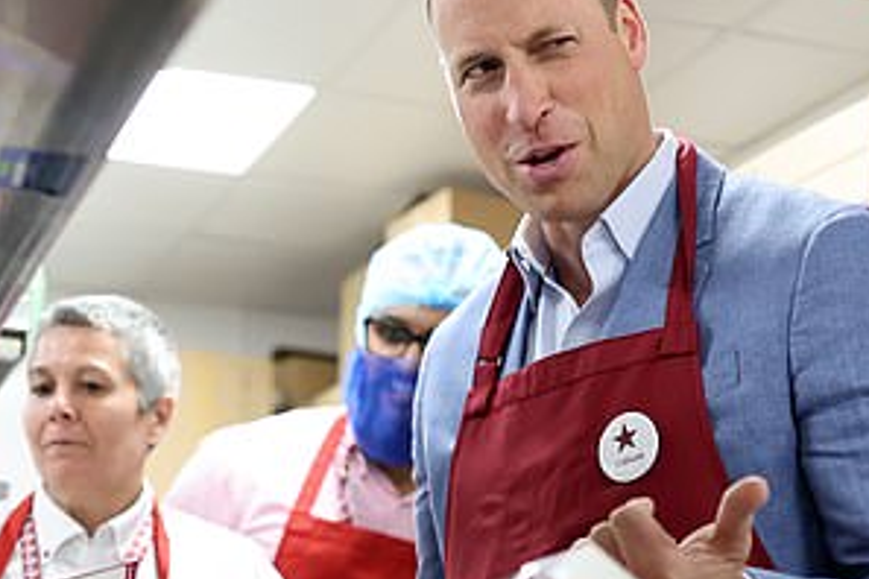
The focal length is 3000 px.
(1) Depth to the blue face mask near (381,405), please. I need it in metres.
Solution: 3.80
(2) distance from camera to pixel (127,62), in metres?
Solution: 2.06
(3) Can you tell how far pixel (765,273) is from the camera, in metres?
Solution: 2.47
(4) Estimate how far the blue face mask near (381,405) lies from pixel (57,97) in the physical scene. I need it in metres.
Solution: 1.70
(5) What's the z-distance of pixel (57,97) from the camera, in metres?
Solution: 2.12
